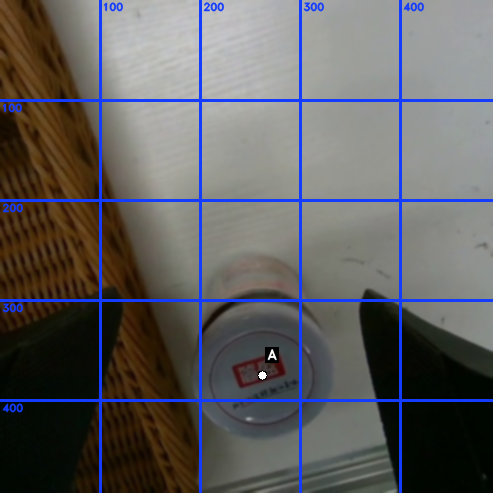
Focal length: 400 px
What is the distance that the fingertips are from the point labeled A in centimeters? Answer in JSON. {"result_cm": 4.1}
